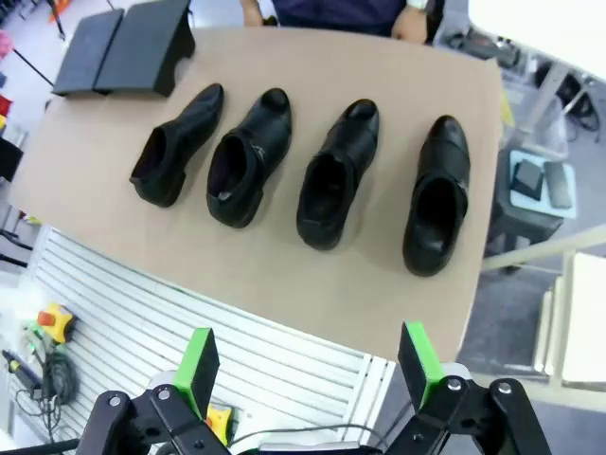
### What is the distance between the spot at pixel column 542, row 37 and the spot at pixel column 153, row 73, measured point to point (meters)?
0.889 m

### What depth would a depth sensor at the camera report for the spot at pixel column 153, row 73 (meters)?
0.630 m

### distance camera the spot at pixel column 542, row 37
(in meters)
0.571 m

### what is distance between the spot at pixel column 272, row 421 and the spot at pixel column 34, row 57
(in meters)
3.941 m

### The spot at pixel column 584, row 144 is further than the spot at pixel column 186, row 25 by how much (meters)?
0.718 m

### Does the spot at pixel column 272, row 421 appear deeper in the image than the spot at pixel column 34, row 57? (Y/N)
N

### i need the depth for the spot at pixel column 360, row 376
(in meters)
0.594 m

